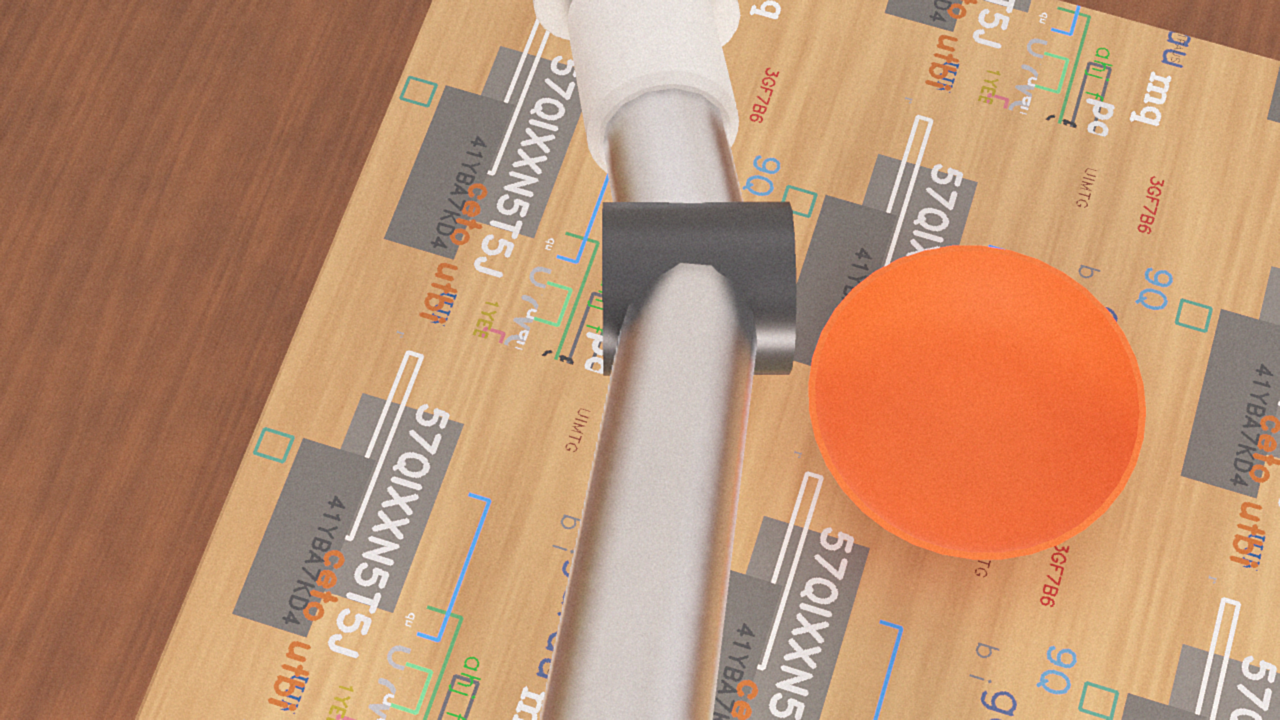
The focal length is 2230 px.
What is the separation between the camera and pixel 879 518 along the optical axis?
3.164 ft

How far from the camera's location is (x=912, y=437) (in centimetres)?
101.6

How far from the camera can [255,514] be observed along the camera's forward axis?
1.00m

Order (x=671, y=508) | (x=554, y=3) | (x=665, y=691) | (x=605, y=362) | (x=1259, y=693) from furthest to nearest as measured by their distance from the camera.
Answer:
(x=1259, y=693), (x=554, y=3), (x=605, y=362), (x=671, y=508), (x=665, y=691)

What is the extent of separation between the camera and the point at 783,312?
2.144ft

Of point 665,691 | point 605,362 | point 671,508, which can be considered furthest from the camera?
point 605,362

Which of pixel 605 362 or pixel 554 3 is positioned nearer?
pixel 605 362

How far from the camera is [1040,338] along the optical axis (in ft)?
3.36

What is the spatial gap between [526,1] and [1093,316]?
1.054 ft

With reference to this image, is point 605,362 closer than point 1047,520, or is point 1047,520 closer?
point 605,362

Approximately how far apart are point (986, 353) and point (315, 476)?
0.31 m

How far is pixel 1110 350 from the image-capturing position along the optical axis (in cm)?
100.4

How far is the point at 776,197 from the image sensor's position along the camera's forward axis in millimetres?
1066

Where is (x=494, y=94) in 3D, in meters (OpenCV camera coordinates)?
(-0.071, -0.129, 1.087)

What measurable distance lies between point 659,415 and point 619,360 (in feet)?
0.13

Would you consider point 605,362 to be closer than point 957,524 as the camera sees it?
Yes

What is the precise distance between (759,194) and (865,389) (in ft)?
0.37

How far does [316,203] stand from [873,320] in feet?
2.89

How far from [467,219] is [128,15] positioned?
0.92m

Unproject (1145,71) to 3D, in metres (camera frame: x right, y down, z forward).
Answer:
(0.248, -0.141, 1.094)

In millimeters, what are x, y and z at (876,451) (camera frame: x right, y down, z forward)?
(107, 41, 1011)

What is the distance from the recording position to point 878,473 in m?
1.00

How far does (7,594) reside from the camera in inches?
66.36
